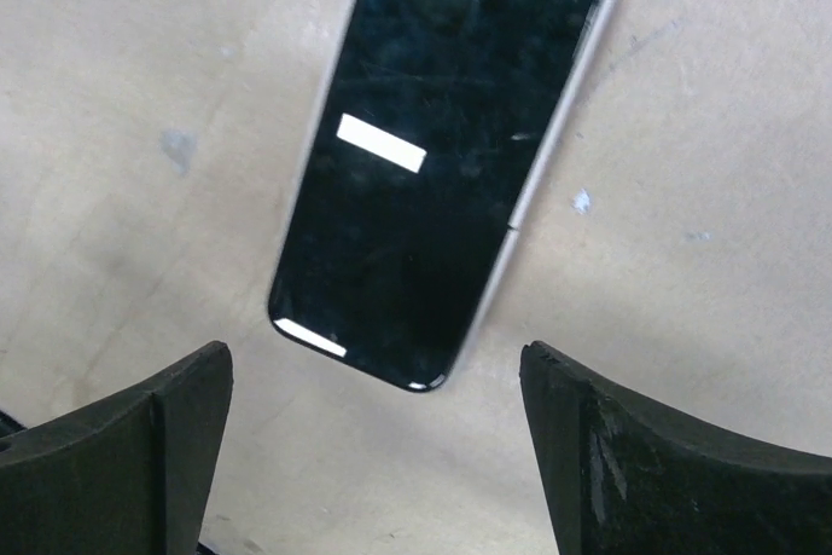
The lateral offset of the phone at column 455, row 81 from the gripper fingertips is 0.9 inches to the right.
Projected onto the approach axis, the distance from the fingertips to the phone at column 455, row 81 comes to 2.7 inches.
